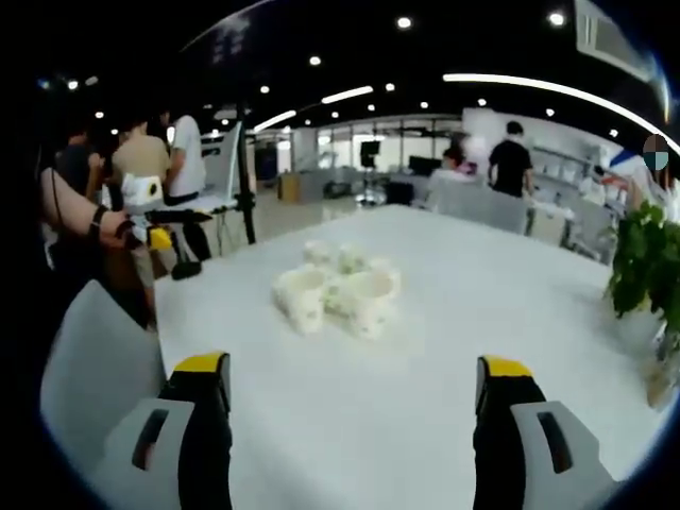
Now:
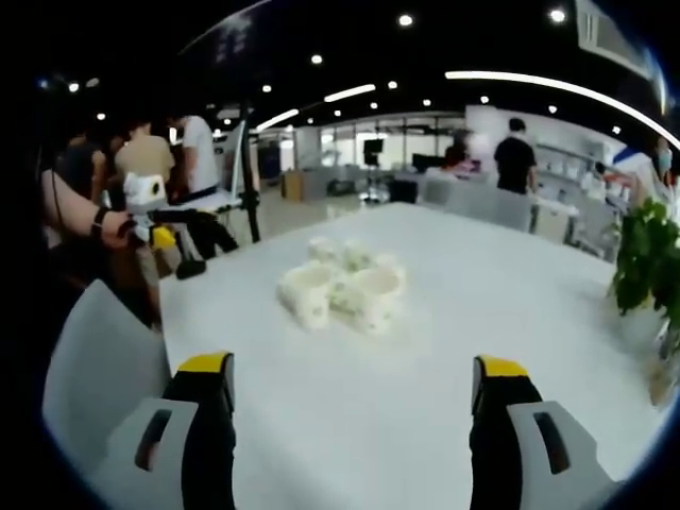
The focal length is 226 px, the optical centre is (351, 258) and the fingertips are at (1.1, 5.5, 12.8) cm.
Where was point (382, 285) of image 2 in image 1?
[376, 289]
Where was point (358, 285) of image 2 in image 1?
[352, 288]
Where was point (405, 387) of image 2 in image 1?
[399, 390]
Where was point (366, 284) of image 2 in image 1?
[359, 287]
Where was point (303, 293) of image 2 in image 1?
[297, 296]
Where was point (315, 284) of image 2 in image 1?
[309, 287]
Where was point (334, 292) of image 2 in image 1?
[328, 296]
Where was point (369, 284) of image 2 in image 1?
[363, 287]
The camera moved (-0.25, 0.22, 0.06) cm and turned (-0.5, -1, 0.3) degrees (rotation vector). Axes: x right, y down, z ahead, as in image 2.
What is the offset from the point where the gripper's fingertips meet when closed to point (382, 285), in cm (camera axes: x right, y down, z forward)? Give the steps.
Same point in image 1: (376, 289)
Lens distortion: small
Corrected for the turn = (376, 289) rotated by (0.5, 1, -0.3) degrees = (380, 287)
Parallax in x = 380 - 382 = -2 px, too small to triangulate
Estimated depth ≈ 33.4 cm
Right of the camera ≈ 4.8 cm
Down from the camera ≈ 4.1 cm
Offset = (right, down, depth) - fingertips = (4.8, 4.1, 33.4) - (1.1, 5.5, 12.8) = (3.7, -1.4, 20.6) cm
Between the fingers? no
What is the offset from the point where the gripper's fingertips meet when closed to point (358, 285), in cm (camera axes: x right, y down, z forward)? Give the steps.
Same point in image 1: (352, 288)
Lens distortion: small
Corrected for the turn = (352, 288) rotated by (0.5, 1, -0.3) degrees = (356, 286)
Parallax in x = 356 - 358 = -2 px, too small to triangulate
Estimated depth ≈ 31.8 cm
Right of the camera = (x - centre x) · depth / focal length = (358 - 351) · 31.8 / 226 = 1.0 cm
Down from the camera = (y - centre y) · depth / focal length = (285 - 258) · 31.8 / 226 = 3.8 cm
Offset = (right, down, depth) - fingertips = (1.0, 3.8, 31.8) - (1.1, 5.5, 12.8) = (-0.1, -1.7, 19.0) cm
Between the fingers? no
